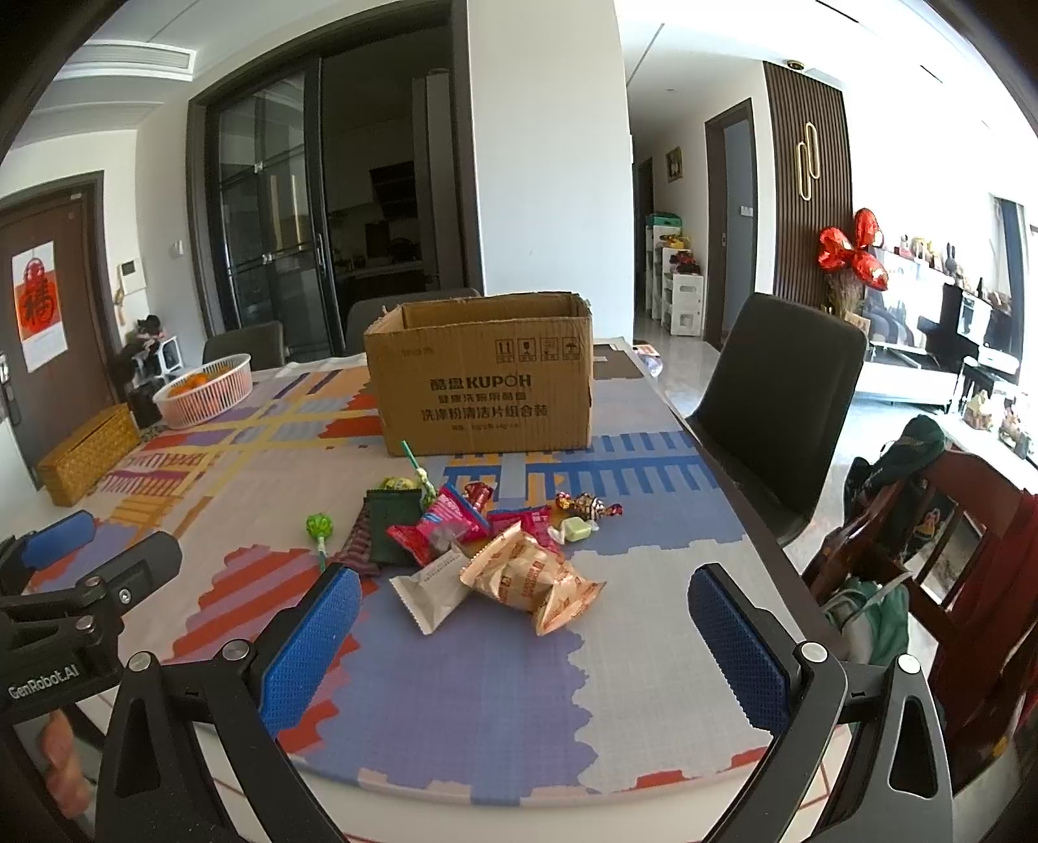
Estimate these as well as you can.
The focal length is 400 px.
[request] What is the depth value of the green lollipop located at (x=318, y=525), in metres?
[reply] roughly 0.320 metres
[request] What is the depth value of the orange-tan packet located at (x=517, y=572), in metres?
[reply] roughly 0.244 metres
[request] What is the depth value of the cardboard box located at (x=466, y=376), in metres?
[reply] roughly 0.395 metres
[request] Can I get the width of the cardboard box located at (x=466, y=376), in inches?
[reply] roughly 9.0 inches
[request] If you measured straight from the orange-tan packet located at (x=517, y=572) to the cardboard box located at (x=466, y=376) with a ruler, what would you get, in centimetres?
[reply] roughly 21.9 centimetres
